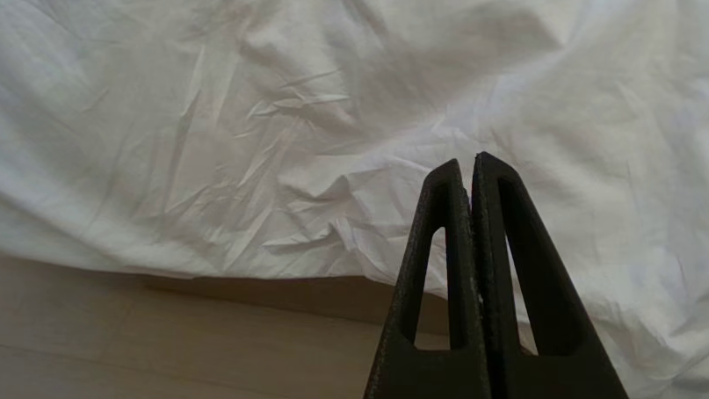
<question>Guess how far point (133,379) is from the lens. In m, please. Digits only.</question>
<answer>0.854</answer>
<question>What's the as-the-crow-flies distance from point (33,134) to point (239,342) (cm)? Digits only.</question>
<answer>46.3</answer>
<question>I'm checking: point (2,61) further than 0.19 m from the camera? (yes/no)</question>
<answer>Yes</answer>
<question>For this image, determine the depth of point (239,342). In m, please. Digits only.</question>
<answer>0.861</answer>
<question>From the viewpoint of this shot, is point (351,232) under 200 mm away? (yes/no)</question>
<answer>No</answer>
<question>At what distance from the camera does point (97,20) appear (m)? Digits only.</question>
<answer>0.434</answer>
